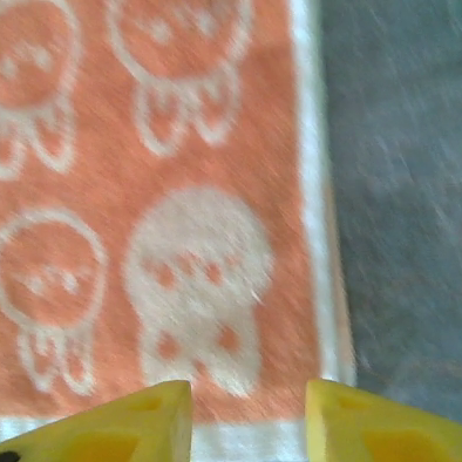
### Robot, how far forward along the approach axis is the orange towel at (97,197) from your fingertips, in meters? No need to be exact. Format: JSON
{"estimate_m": 0.08}

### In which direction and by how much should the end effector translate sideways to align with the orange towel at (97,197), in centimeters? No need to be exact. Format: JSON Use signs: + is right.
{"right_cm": -5}

